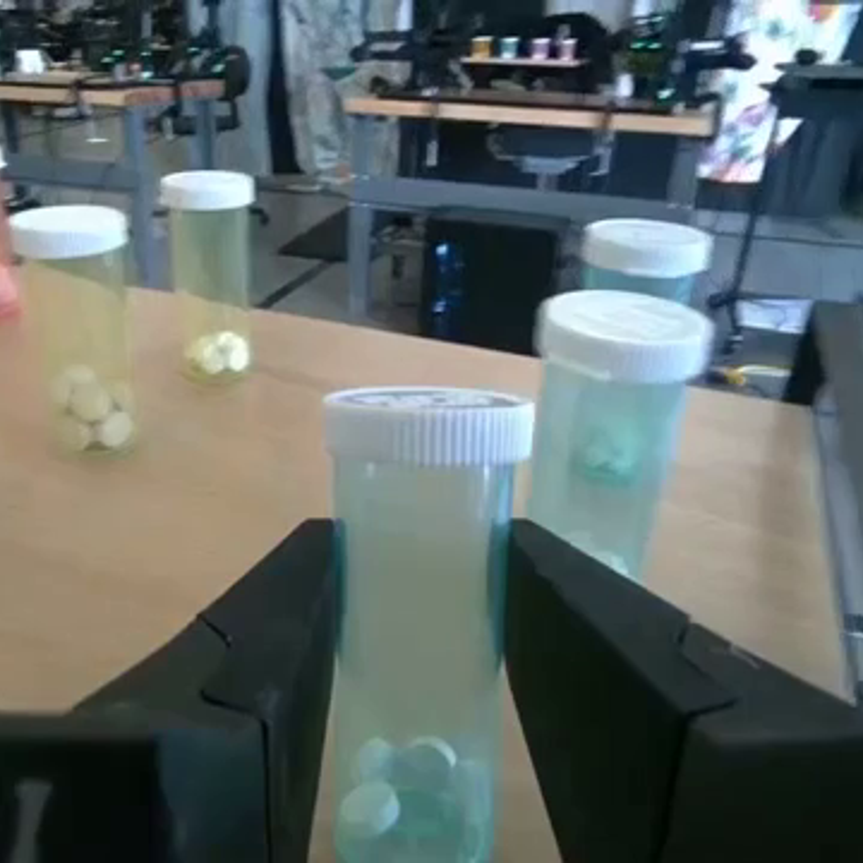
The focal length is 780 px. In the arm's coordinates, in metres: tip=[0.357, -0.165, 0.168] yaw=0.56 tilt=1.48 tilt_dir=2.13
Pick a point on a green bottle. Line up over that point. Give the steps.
Green bottle: pixel (423, 610)
Spot straight below the gripper: (410, 556)
Gap right in the image ≈ 0.001 m
Gap up in the image ≈ -0.013 m
Image right, in the arm's axes = (cos(yaw), sin(yaw)) = (cos(0.56), sin(0.56)) = (0.847, 0.531)
Image up, in the arm's axes = (-sin(yaw), cos(yaw)) = (-0.531, 0.847)
Move = gap right * image right + gap up * image up = 0.001 * (0.847, 0.531) + (-0.013) * (-0.531, 0.847) = (0.008, -0.010) m
Goal = tip + move = (0.357, -0.165) + (0.008, -0.010) = (0.365, -0.175) m
Length of the move = sqrt(0.008^2 + (-0.010)^2) = 0.013 m
Already lined up (within 0.02 m)? 0.013 < 0.02, so yes
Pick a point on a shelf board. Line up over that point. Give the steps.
Shelf board: pixel (149, 540)
Spot straight below the gripper: (410, 556)
Gap right in the image ≈ -0.053 m
Gap up in the image ≈ 0.055 m
Image right, in the arm's axes = (cos(yaw), sin(yaw)) = (cos(0.56), sin(0.56)) = (0.847, 0.531)
Image up, in the arm's axes = (-sin(yaw), cos(yaw)) = (-0.531, 0.847)
Move = gap right * image right + gap up * image up = -0.053 * (0.847, 0.531) + 0.055 * (-0.531, 0.847) = (-0.074, 0.018) m
Goal = tip + move = (0.357, -0.165) + (-0.074, 0.018) = (0.283, -0.147) m
Length of the move = sqrt((-0.074)^2 + 0.018^2) = 0.076 m
Already lined up (within 0.02 m)? 0.076 >= 0.02, so no
